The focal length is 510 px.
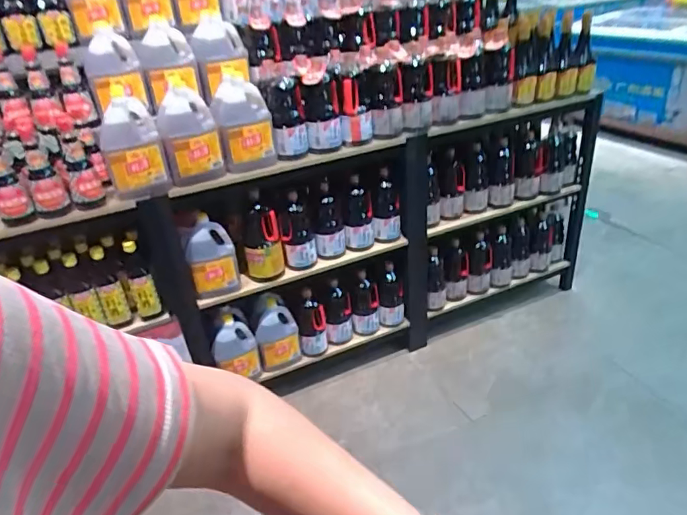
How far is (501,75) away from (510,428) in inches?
42.41

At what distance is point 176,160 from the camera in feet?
4.327

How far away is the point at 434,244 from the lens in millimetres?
1820

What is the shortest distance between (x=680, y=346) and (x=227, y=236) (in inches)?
63.93

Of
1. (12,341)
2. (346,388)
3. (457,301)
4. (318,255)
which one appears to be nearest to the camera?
(12,341)

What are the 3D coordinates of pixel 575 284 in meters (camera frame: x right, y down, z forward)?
(0.976, 0.113, 2.147)

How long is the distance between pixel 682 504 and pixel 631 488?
0.117 metres

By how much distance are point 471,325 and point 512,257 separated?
0.314 metres

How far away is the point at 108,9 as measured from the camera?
1491 mm

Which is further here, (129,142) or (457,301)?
(457,301)

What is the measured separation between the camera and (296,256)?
5.256 feet

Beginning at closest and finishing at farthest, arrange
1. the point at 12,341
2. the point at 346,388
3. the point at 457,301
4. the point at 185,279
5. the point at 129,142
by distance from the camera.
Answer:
the point at 12,341 → the point at 129,142 → the point at 185,279 → the point at 346,388 → the point at 457,301

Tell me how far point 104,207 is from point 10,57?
1.661ft

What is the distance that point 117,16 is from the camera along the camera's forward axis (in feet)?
4.809

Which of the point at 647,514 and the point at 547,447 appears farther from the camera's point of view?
the point at 547,447

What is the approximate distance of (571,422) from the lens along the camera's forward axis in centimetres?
154.8

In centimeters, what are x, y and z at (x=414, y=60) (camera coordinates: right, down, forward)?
(19.2, -53.2, 137.4)

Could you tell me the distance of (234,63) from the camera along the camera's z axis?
144.6cm

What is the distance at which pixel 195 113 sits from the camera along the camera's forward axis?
1.326 metres

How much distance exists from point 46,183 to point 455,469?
132.2 cm

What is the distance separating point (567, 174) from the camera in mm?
1830

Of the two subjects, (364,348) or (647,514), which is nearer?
(647,514)

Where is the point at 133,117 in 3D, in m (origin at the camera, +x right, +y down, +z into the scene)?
(-0.530, -0.355, 1.287)
